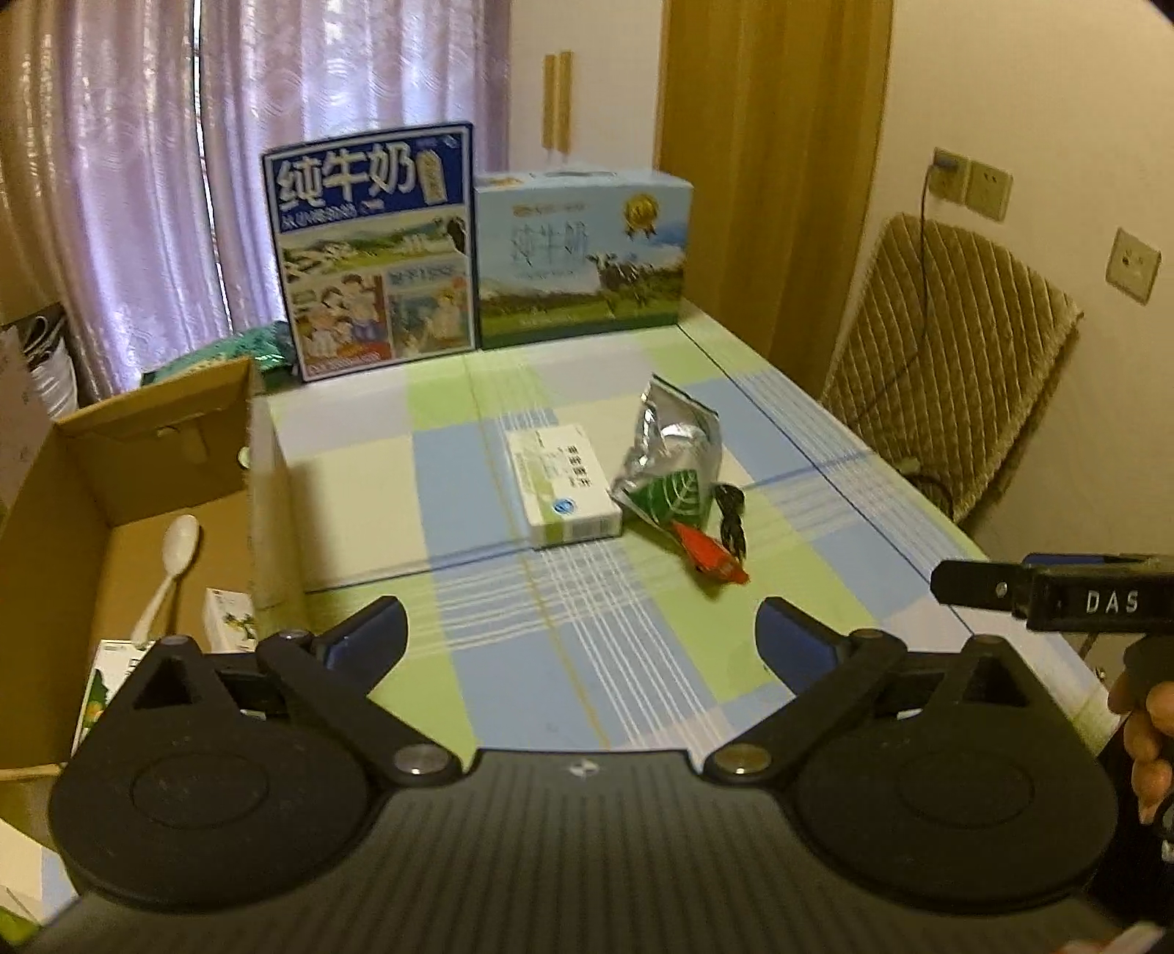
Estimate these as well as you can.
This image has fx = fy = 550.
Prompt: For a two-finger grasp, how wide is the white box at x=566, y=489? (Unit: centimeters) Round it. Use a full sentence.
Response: For the white box at x=566, y=489, the width is 7cm.

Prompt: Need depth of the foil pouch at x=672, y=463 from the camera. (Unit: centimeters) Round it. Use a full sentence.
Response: The foil pouch at x=672, y=463 appears at a camera distance of 43cm.

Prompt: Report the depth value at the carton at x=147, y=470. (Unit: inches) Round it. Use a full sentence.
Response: The carton at x=147, y=470 is at a depth of 15in.

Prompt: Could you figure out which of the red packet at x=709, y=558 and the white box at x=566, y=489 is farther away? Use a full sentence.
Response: Ranking the red packet at x=709, y=558 and the white box at x=566, y=489 by depth, the farther comes out as the white box.

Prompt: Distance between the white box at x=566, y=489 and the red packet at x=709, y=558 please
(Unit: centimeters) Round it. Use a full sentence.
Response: The straight-line distance between the white box at x=566, y=489 and the red packet at x=709, y=558 is 13cm.

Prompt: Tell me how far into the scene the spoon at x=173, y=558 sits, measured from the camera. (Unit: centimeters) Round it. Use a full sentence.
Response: The z-distance from the camera to the spoon at x=173, y=558 is 35cm.

